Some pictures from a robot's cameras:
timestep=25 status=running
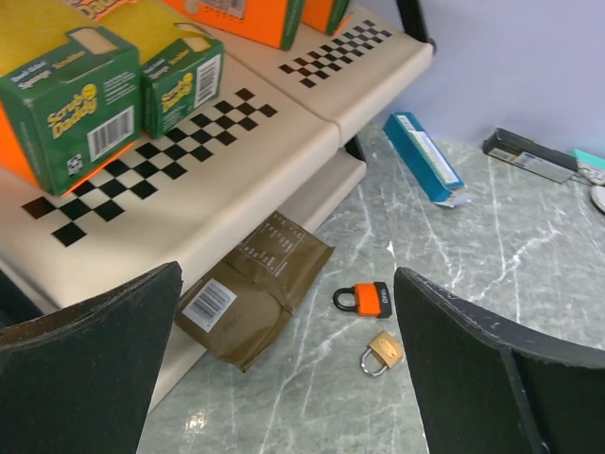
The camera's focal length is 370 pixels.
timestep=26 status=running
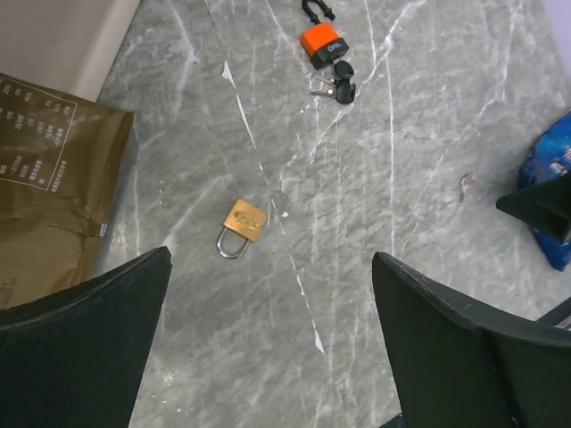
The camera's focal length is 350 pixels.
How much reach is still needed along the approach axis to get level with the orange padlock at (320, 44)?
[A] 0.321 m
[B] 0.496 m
A
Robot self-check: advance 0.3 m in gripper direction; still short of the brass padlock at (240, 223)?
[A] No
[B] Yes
A
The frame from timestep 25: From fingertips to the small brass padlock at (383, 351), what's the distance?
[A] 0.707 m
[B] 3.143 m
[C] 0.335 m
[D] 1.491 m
C
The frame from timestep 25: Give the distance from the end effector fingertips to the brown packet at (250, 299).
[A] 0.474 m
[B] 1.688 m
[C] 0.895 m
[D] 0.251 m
D
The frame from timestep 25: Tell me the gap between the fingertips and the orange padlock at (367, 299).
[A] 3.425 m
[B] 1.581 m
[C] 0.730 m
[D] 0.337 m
D
